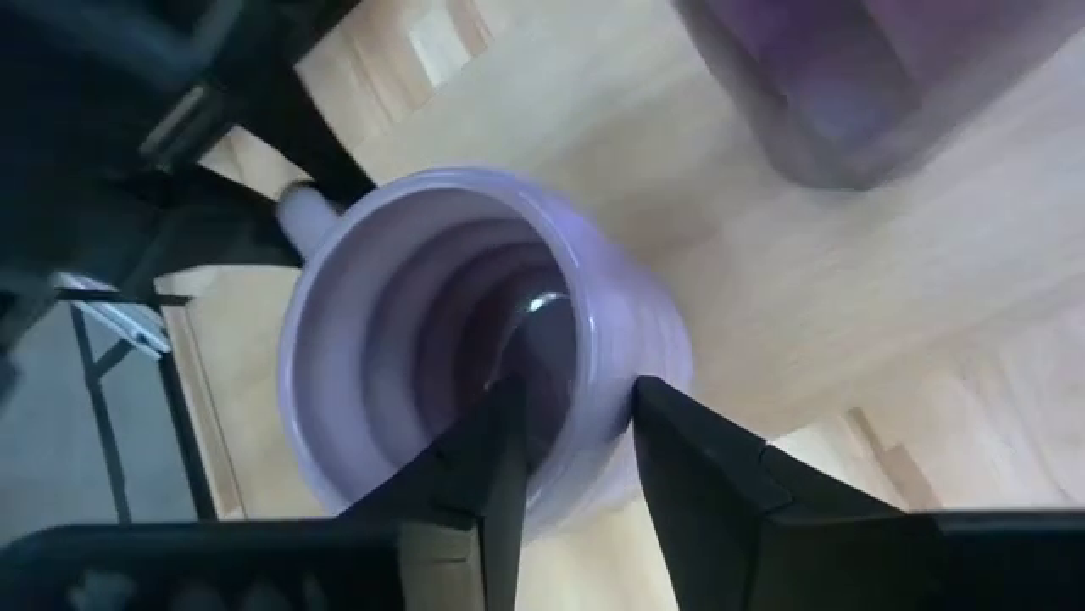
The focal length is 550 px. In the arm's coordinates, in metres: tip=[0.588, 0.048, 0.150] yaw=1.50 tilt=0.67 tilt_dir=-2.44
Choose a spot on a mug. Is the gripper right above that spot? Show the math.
Mug: at (461, 255)
Where the gripper would land: (593, 398)
Offset right in the picture ~ -0.039 m
Offset up in the picture ~ 0.033 m
Picture right, in the arm's axes = (cos(yaw), sin(yaw)) = (cos(1.50), sin(1.50)) = (0.071, 0.997)
Picture up, in the arm's axes = (-sin(yaw), cos(yaw)) = (-0.997, 0.071)
Move = offset right * picture right + offset up * picture up = -0.039 * (0.071, 0.997) + 0.033 * (-0.997, 0.071) = (-0.036, -0.037) m
Target = tip + move = (0.588, 0.048) + (-0.036, -0.037) = (0.552, 0.011) m
Length of the move = sqrt((-0.036)**2 + (-0.037)**2) = 0.052 m
Lined up (within 0.02 m)? 0.052 >= 0.02, so no
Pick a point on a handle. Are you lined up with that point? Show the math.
Handle: at (307, 214)
Where the gripper would land: (593, 398)
Offset right in the picture ~ -0.077 m
Offset up in the picture ~ 0.046 m
Picture right, in the arm's axes = (cos(yaw), sin(yaw)) = (cos(1.50), sin(1.50)) = (0.071, 0.997)
Picture up, in the arm's axes = (-sin(yaw), cos(yaw)) = (-0.997, 0.071)
Move = offset right * picture right + offset up * picture up = -0.077 * (0.071, 0.997) + 0.046 * (-0.997, 0.071) = (-0.051, -0.074) m
Target = tip + move = (0.588, 0.048) + (-0.051, -0.074) = (0.537, -0.026) m
Length of the move = sqrt((-0.051)**2 + (-0.074)**2) = 0.090 m
Lined up (within 0.02 m)? 0.090 >= 0.02, so no
